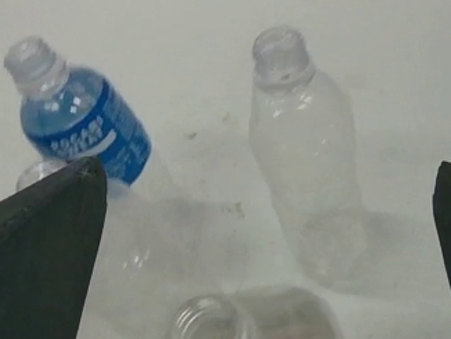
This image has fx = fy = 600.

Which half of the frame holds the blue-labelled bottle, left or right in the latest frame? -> left
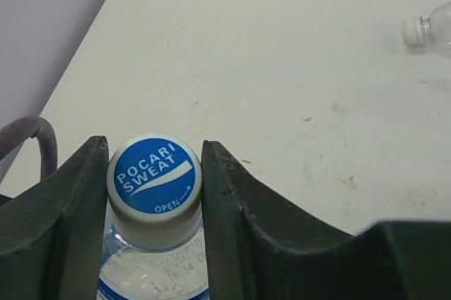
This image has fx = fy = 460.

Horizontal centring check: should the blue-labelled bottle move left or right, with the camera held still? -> right
